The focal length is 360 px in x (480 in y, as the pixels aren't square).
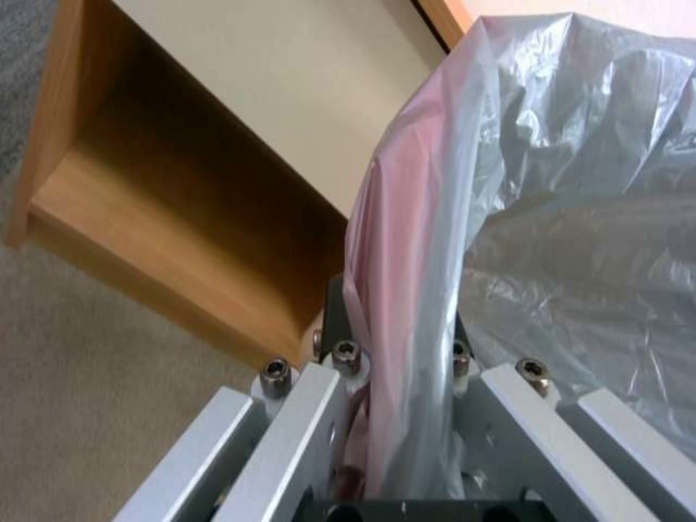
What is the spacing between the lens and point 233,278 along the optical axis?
1.678 feet

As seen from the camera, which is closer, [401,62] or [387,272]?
[387,272]

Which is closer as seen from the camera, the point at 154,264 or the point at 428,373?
the point at 428,373

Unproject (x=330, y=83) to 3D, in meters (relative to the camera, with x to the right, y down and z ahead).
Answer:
(-0.014, -0.106, 0.280)

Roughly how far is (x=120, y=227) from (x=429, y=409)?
439mm

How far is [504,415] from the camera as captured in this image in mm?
79

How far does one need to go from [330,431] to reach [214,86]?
0.262 metres

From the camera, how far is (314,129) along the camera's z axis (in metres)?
0.305

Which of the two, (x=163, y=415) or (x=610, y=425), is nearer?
(x=610, y=425)

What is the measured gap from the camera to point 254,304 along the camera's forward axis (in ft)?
1.705

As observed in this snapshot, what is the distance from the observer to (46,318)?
1.286 ft

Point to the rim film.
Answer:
(406, 304)

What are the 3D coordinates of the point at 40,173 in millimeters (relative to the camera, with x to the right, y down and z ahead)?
(-308, -66, 352)

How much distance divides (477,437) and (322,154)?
25.9cm

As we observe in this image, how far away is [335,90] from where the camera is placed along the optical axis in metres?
0.284

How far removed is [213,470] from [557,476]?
6.7cm

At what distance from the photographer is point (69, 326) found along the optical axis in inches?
15.89

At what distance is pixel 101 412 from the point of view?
1.300 feet
